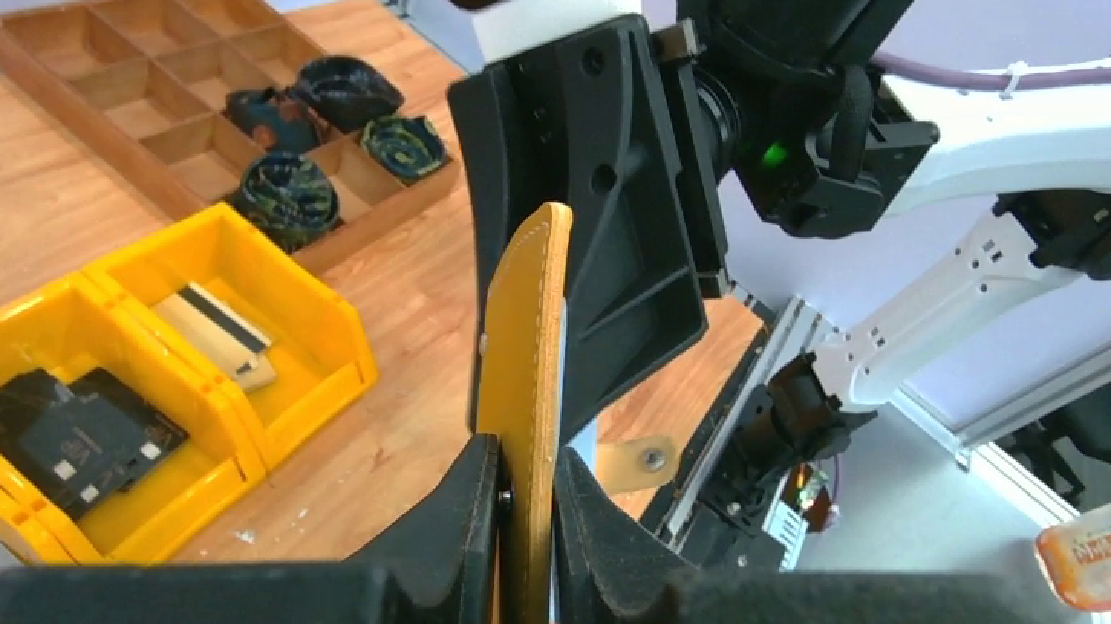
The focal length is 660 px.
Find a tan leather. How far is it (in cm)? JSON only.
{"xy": [524, 299], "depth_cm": 12.3}
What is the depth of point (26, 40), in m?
0.595
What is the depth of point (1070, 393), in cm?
78.6
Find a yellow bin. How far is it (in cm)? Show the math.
Location: (213, 253)
Edge pixels: (163, 230), (335, 415)
Size in pixels = sqrt((335 - 163)^2 + (415 - 230)^2) = 253 px
True size: about 18.6 cm
Distance from the camera = focal length * true size / size in pixels = 660 * 18.6 / 253 = 48.5 cm
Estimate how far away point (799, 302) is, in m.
0.919
